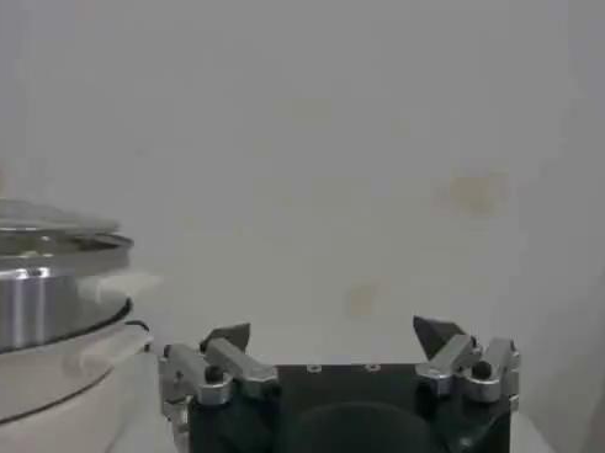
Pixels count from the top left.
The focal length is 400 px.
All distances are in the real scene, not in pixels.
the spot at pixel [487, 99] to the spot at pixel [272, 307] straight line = 47 cm.
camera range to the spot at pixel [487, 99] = 61 cm.
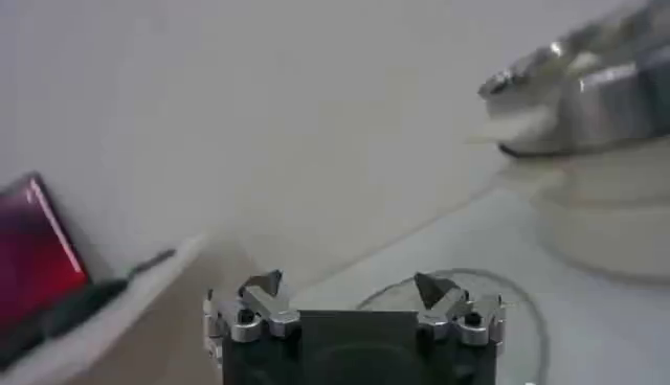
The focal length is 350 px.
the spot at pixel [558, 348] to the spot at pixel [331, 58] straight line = 53 cm.
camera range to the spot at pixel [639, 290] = 33 cm.
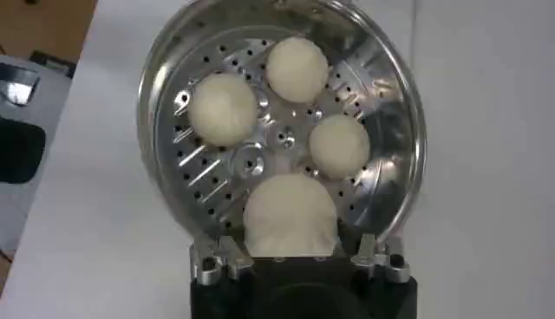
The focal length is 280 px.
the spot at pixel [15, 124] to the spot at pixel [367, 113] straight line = 91 cm.
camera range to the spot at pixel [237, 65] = 34 cm.
